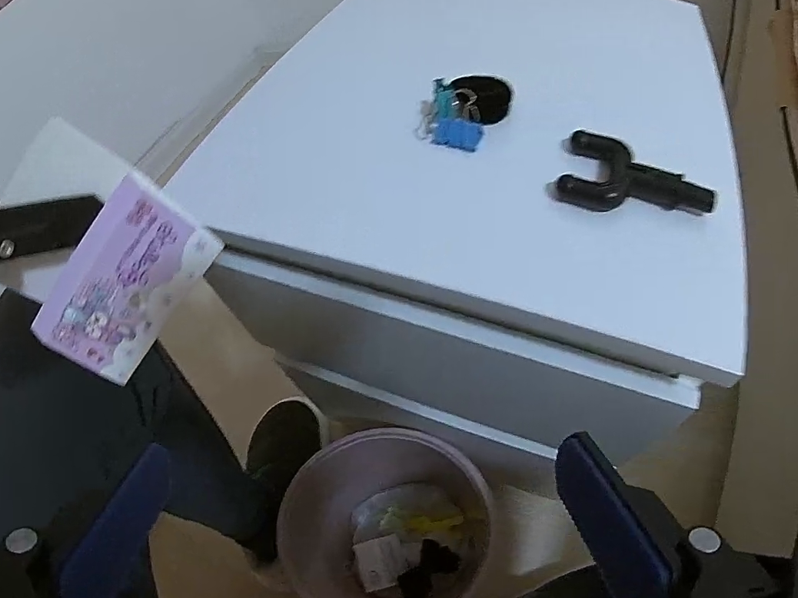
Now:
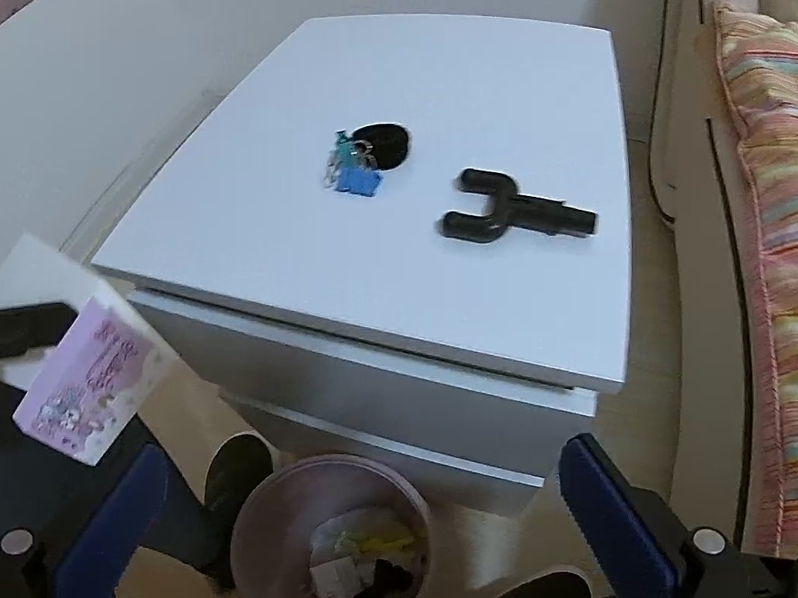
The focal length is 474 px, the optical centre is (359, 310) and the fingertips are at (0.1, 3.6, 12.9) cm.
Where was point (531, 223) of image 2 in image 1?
[648, 195]
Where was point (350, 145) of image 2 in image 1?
[450, 94]
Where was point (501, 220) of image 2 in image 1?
[620, 189]
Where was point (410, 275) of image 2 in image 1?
[522, 241]
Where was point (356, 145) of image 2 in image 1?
[457, 95]
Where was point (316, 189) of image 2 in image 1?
[408, 140]
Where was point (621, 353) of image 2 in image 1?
[740, 342]
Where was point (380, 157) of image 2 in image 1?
[483, 110]
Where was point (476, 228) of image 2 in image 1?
[592, 195]
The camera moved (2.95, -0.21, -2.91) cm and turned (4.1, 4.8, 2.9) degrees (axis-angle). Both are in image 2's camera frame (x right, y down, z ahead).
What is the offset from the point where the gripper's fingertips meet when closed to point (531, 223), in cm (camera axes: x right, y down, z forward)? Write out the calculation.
Same point in image 1: (648, 195)
Lens distortion: too large to triangulate
Depth by eye ≈ 24.0 cm
Right of the camera ≈ 9.3 cm
Down from the camera ≈ -4.7 cm
Offset = (right, down, depth) − fingertips = (9.3, -4.7, 24.0) − (0.1, 3.6, 12.9) = (9.2, -8.3, 11.1) cm
Between the fingers? no
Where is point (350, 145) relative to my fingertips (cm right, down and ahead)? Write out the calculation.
Same point in image 1: (450, 94)
Lens distortion: too large to triangulate
Depth by eye ≈ 28.4 cm
Right of the camera ≈ -0.5 cm
Down from the camera ≈ -10.3 cm
Offset = (right, down, depth) − fingertips = (-0.5, -10.3, 28.4) − (0.1, 3.6, 12.9) = (-0.6, -13.9, 15.5) cm
Between the fingers? no
